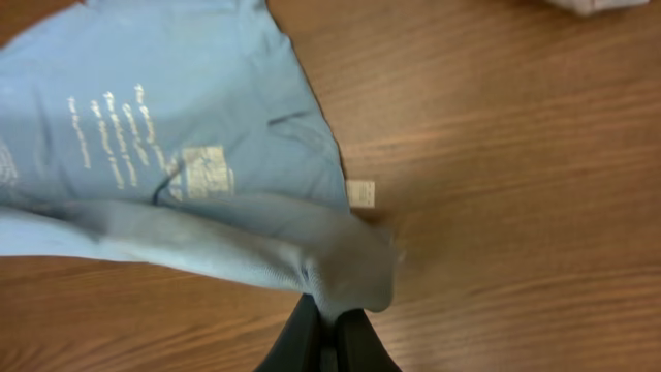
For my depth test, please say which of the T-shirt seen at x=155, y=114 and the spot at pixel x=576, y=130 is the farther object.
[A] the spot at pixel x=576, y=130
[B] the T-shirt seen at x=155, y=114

B

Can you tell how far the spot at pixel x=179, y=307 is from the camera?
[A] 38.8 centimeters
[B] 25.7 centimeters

A

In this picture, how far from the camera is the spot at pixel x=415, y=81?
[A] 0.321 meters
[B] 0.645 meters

A

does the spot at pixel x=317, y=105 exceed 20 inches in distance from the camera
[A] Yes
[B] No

B

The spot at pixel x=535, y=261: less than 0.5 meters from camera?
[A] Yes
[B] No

A

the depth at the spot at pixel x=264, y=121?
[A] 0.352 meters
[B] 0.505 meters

A

